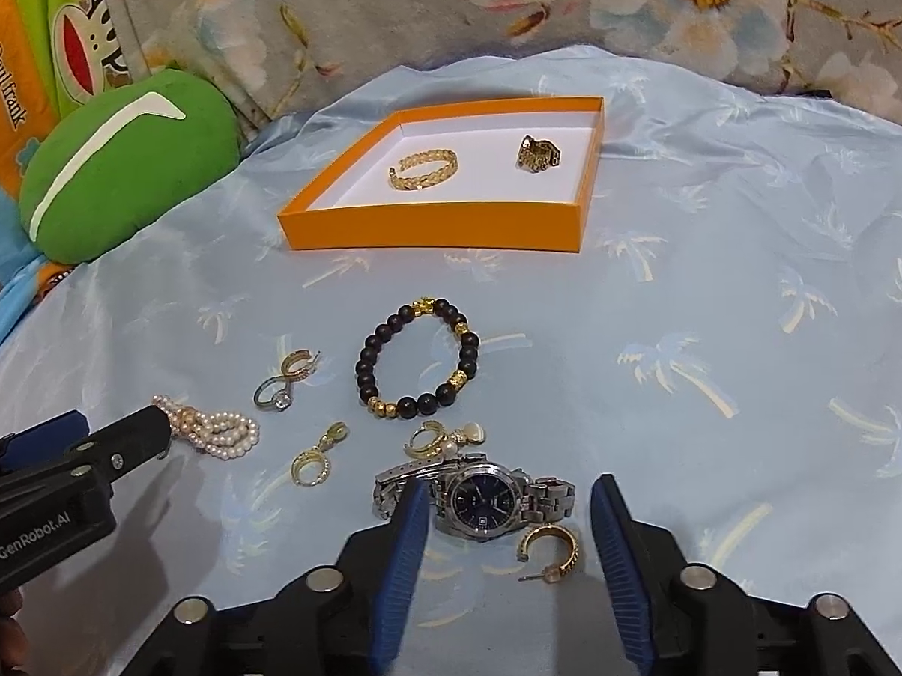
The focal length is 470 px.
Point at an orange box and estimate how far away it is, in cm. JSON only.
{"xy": [491, 206], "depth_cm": 24.3}
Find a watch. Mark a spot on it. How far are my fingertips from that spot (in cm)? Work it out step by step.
Where the fingertips would meet: pixel (513, 505), depth ≈ 12.9 cm
Watch: pixel (483, 500), depth ≈ 13.9 cm
Forward = object depth − fingertip depth = 13.9 − 12.9 = 1.0 cm
Right of the fingertips ≈ -0.9 cm
Down from the fingertips ≈ 0.1 cm
Total distance = √(forward² + right² + down²) = √(1.0² + (-0.9)² + 0.1²) = 1.3 cm
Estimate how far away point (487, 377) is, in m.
0.19
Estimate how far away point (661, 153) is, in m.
0.35
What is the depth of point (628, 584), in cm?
8.1
